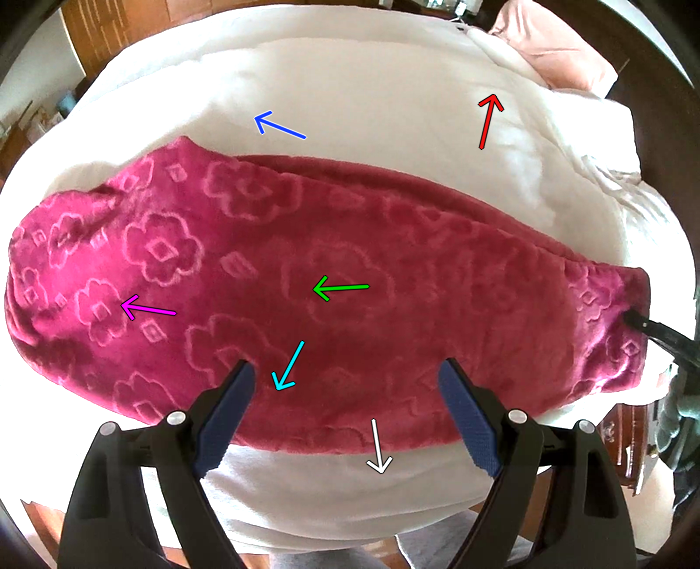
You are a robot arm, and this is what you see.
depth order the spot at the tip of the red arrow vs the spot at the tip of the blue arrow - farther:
the spot at the tip of the red arrow
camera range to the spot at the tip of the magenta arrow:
7.5 in
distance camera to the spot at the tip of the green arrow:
8.9 in
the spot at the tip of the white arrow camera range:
8.5 in
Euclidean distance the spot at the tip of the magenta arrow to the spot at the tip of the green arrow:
7.5 in
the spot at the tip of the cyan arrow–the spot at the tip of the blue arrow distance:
12.3 in
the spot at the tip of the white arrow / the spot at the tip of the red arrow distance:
23.0 in
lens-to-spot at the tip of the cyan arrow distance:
8.1 in
